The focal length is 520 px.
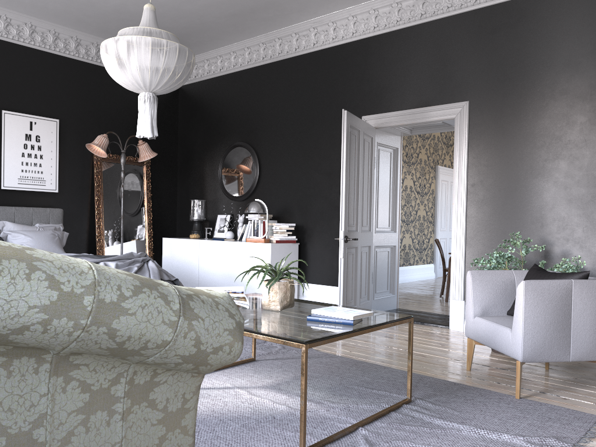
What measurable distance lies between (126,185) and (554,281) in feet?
21.9

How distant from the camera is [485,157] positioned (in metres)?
5.55

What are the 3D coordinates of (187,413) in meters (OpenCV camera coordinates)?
(-0.33, 0.53, 1.53)

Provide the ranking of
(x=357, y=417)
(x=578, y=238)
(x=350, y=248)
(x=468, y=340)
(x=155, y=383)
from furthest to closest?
(x=350, y=248) → (x=578, y=238) → (x=468, y=340) → (x=357, y=417) → (x=155, y=383)

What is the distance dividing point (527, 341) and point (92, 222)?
657 centimetres

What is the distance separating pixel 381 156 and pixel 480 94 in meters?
1.52

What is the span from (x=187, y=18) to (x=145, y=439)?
21.9 ft

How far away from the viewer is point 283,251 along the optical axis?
690 cm

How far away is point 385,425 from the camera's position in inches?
115

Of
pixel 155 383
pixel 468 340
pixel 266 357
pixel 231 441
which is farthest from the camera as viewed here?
pixel 266 357

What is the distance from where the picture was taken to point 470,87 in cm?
566

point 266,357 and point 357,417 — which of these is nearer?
point 357,417

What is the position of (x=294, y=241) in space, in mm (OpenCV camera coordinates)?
(-52, 109, 7026)

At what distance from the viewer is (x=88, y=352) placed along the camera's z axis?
115 cm

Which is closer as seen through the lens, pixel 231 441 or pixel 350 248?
pixel 231 441

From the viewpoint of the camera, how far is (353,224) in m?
5.83

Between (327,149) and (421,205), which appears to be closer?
(327,149)

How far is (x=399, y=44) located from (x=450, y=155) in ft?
21.0

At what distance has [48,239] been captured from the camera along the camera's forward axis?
6.72m

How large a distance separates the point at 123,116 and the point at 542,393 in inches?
282

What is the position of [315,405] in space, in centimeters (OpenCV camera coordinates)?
(11, 107, 322)

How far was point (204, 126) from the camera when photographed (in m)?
8.63

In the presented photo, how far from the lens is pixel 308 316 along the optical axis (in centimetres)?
305
